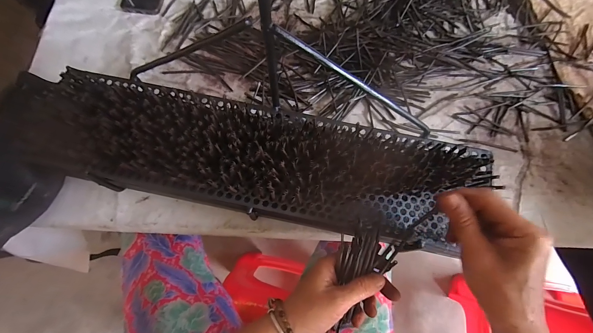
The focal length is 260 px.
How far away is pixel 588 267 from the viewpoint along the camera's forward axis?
497 mm

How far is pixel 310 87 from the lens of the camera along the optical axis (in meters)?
0.467

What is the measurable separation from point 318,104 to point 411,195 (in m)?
0.218

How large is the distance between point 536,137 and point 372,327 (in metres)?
0.422

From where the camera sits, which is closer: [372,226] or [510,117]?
[372,226]

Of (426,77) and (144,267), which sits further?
(426,77)

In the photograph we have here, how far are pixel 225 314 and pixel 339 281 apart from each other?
249 mm

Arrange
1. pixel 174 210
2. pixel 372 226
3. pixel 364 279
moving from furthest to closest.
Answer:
1. pixel 174 210
2. pixel 372 226
3. pixel 364 279

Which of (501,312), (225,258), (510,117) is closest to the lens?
(501,312)

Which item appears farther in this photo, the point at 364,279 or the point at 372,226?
the point at 372,226

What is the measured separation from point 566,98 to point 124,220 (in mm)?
769

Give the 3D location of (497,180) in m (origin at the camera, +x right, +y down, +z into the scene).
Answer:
(0.326, 0.023, 0.427)

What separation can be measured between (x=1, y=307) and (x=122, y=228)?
0.997m

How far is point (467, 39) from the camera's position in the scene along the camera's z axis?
1.633ft

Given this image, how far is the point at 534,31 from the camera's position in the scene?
20.44 inches

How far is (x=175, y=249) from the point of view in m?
0.473

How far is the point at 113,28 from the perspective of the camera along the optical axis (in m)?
0.512

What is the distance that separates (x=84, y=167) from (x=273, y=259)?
65.5 centimetres

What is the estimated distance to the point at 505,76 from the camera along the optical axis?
1.603ft

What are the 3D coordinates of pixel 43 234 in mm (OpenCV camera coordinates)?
(-442, 119, 459)

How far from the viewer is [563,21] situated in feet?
1.737

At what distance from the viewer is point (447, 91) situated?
1.559 feet

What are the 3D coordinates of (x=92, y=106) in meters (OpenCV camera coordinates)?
(-0.254, -0.074, 0.327)
